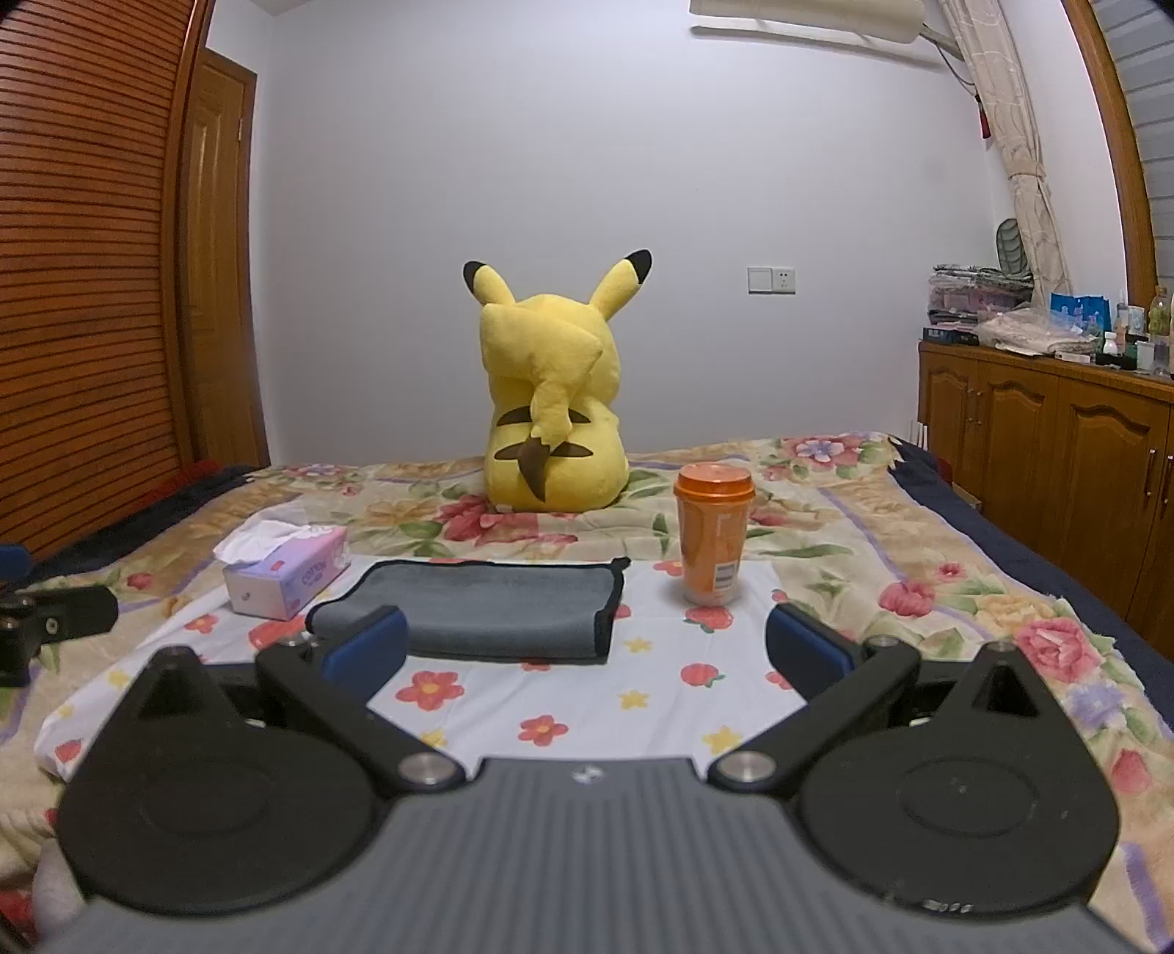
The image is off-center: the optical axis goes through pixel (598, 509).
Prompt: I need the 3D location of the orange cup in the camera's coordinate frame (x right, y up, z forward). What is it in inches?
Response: (4.7, -0.5, 20.2)

